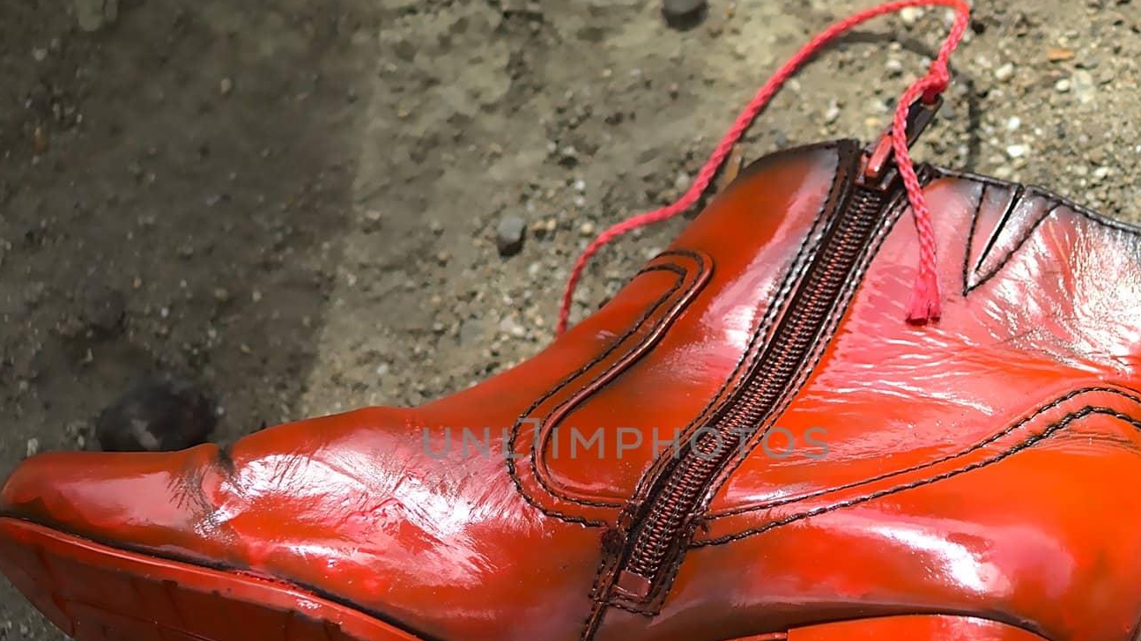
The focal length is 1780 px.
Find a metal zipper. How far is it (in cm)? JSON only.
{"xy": [757, 388], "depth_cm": 41.0}
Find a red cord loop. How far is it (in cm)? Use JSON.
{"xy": [900, 154], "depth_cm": 42.3}
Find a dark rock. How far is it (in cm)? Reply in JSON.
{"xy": [157, 417], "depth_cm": 51.9}
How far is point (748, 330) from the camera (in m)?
0.415
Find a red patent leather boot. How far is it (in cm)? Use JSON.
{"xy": [686, 530], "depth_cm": 39.2}
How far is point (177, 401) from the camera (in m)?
0.523
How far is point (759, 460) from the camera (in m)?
0.396
